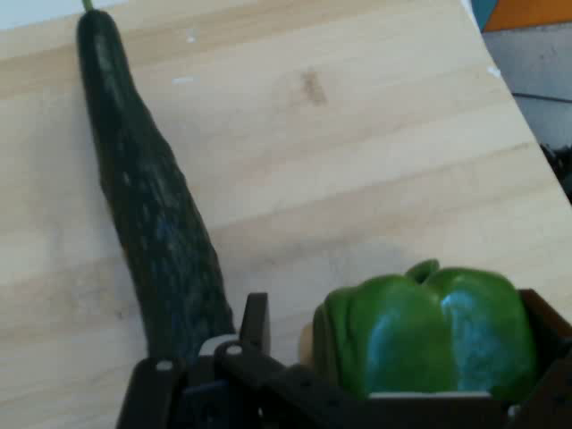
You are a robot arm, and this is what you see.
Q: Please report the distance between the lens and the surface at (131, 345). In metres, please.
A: Approx. 0.226 meters.
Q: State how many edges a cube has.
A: 12 edges
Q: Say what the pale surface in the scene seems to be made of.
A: It seems to be made of light-coloured wood.
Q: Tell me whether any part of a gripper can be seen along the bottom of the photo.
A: Yes, it can.
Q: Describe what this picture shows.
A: A long dark green cucumber and a glossy green bell pepper are on or above a pale wooden surface, with black gripper parts at the bottom edge.
